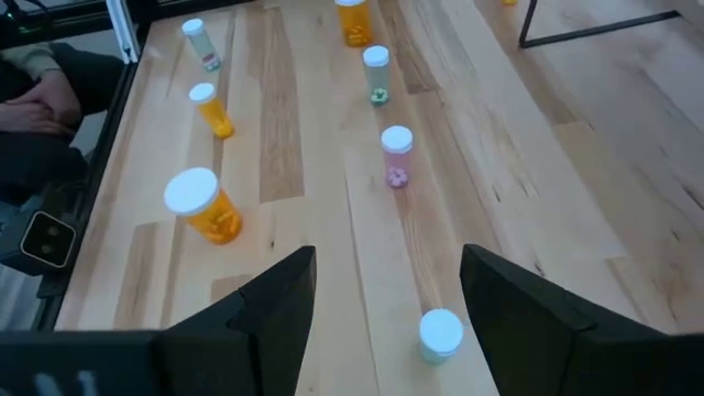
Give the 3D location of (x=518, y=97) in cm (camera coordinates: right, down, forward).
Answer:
(18.1, -11.5, 40.0)

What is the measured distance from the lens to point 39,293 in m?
0.328

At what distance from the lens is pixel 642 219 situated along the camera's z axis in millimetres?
306

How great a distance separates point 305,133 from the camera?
1.336ft

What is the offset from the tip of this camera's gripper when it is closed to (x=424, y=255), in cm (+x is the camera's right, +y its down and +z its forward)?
(4.8, 3.0, 20.2)

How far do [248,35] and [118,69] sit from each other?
0.196m

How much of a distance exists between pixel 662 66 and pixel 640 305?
0.969 feet

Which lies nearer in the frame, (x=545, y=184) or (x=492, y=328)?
(x=492, y=328)

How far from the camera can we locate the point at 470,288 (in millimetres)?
98

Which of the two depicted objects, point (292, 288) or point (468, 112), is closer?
point (292, 288)

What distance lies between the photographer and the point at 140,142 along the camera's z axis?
1.412ft

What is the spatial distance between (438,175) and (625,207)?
165 mm

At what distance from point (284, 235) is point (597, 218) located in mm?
282

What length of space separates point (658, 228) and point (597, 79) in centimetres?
18.9

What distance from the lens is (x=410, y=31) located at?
489mm

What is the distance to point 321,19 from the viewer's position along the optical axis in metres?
0.531

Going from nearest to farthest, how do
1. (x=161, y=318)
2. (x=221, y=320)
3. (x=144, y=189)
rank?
1. (x=221, y=320)
2. (x=161, y=318)
3. (x=144, y=189)

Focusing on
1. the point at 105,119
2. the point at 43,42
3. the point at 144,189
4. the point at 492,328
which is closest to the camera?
the point at 492,328

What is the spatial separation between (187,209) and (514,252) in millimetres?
273

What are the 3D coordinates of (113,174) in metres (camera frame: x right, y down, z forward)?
(-0.280, -0.029, 0.406)

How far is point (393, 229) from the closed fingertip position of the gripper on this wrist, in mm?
221

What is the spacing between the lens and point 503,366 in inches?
3.20

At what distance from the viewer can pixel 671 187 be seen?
0.318 m

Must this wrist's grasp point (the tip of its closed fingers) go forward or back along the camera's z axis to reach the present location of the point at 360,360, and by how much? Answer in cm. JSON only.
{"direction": "forward", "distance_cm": 16.2}

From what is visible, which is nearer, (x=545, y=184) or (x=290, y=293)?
(x=290, y=293)

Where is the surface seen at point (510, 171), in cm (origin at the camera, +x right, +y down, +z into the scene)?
(15.0, -2.8, 34.8)

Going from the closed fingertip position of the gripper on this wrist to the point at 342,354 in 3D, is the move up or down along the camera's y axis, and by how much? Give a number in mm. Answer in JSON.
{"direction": "down", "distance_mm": 101}
